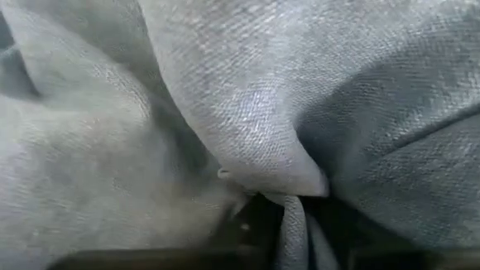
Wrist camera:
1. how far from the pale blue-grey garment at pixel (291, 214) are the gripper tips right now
about 28 mm
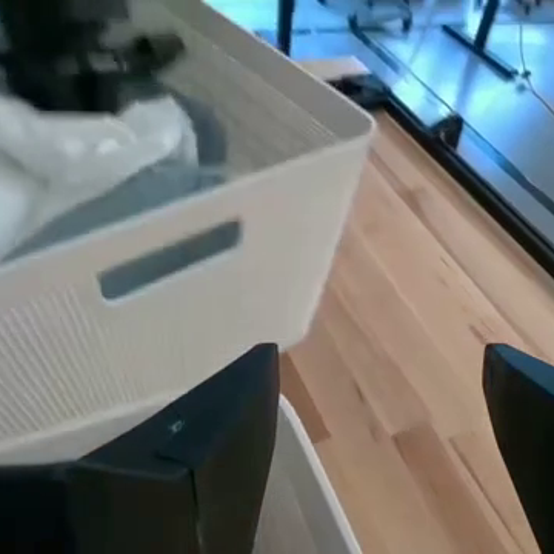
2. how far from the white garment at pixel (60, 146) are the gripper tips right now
about 257 mm
